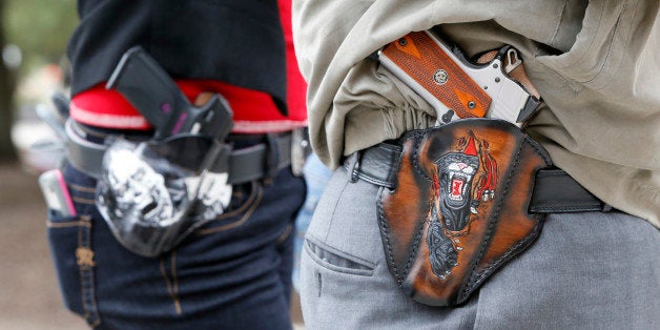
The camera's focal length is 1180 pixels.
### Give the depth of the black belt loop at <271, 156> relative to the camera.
1.37 meters

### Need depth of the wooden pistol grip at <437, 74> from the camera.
1.01 meters

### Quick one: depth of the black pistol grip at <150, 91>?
1.29 meters

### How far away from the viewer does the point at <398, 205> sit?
1.03 meters

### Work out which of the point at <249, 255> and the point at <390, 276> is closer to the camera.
the point at <390, 276>

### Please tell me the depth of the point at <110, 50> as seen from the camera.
1.31 meters

